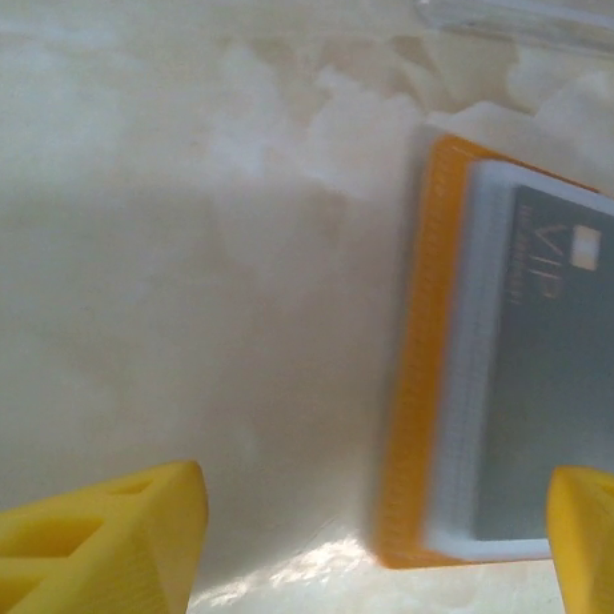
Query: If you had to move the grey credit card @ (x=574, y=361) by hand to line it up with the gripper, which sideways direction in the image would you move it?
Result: Left
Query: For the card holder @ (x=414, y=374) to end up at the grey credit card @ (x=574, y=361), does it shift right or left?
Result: Right
